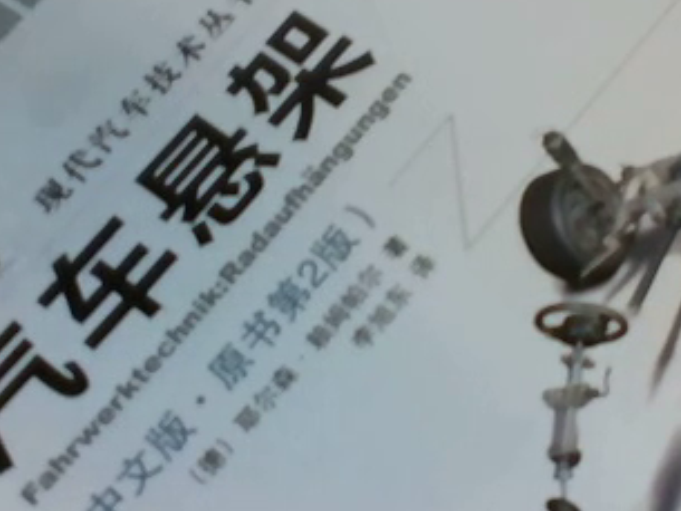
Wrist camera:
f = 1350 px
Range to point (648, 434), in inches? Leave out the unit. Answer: 8.4
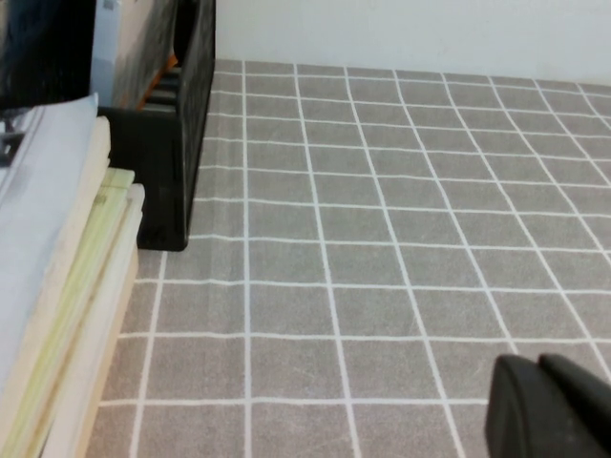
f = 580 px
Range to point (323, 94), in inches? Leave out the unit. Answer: 20.4
